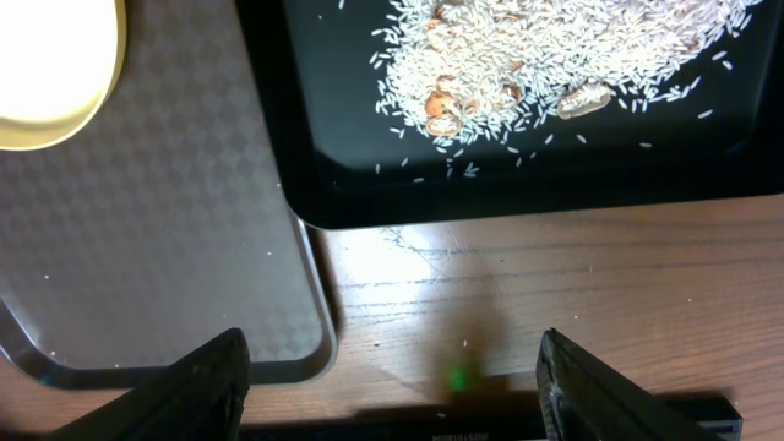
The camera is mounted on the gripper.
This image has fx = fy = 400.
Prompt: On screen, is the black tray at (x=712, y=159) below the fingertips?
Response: no

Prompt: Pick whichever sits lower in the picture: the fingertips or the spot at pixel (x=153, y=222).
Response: the fingertips

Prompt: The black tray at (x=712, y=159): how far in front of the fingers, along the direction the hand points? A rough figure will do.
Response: 15 cm

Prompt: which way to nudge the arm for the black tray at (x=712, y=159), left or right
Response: right

